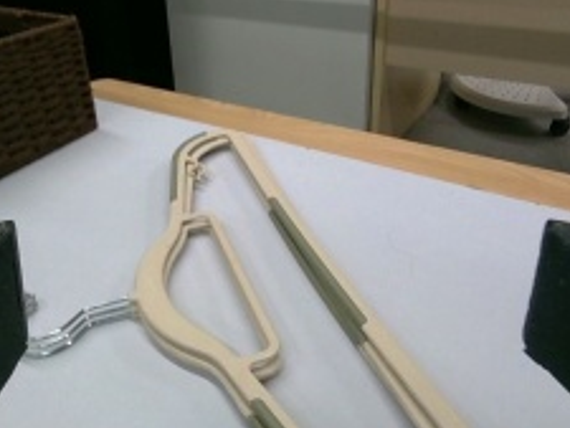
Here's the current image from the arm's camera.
<question>What's the depth of the surface at (485,259) in this frame? Answer in a sentence.</question>
<answer>The surface at (485,259) appears at a camera distance of 38.2 cm.</answer>
<question>What's the depth of the surface at (558,307) in this frame? Answer in a sentence.</question>
<answer>The surface at (558,307) appears at a camera distance of 9.5 cm.</answer>
<question>What's the depth of the surface at (424,6) in this frame? Answer in a sentence.</question>
<answer>The surface at (424,6) appears at a camera distance of 144.2 cm.</answer>
<question>What's the depth of the surface at (219,234) in this frame? Answer in a sentence.</question>
<answer>The surface at (219,234) appears at a camera distance of 40.8 cm.</answer>
<question>What's the depth of the surface at (348,3) in this frame? Answer in a sentence.</question>
<answer>The surface at (348,3) appears at a camera distance of 148.9 cm.</answer>
<question>What's the depth of the surface at (224,3) in this frame? Answer in a sentence.</question>
<answer>The surface at (224,3) appears at a camera distance of 166.9 cm.</answer>
<question>Depth of the surface at (515,186) from the viewer? Answer in a sentence.</question>
<answer>In camera coordinates, the surface at (515,186) has a depth of 49.4 cm.</answer>
